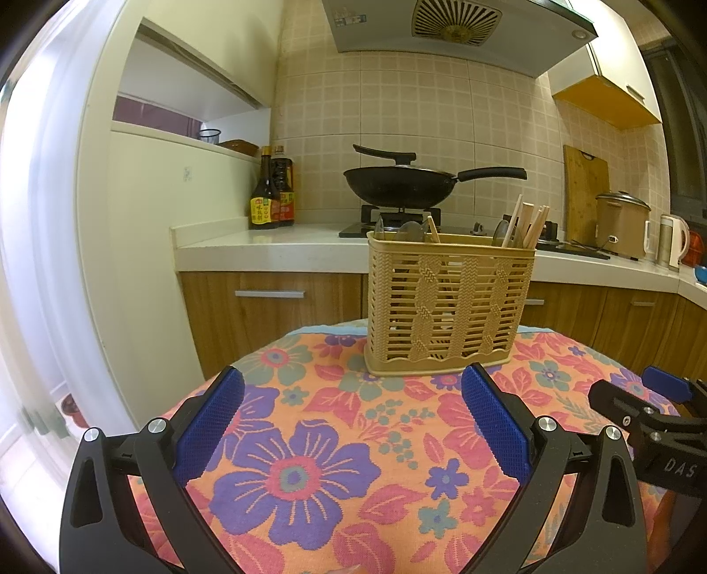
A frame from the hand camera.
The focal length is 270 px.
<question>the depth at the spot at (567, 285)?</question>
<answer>From where the picture was taken, the spot at (567, 285) is about 445 millimetres away.</answer>
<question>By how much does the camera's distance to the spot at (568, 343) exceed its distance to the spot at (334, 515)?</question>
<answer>The depth offset of the spot at (568, 343) relative to the spot at (334, 515) is 189 millimetres.</answer>
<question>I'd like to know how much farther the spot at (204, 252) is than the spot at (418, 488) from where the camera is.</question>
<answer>Relative to the spot at (418, 488), the spot at (204, 252) is further back by 328 millimetres.</answer>
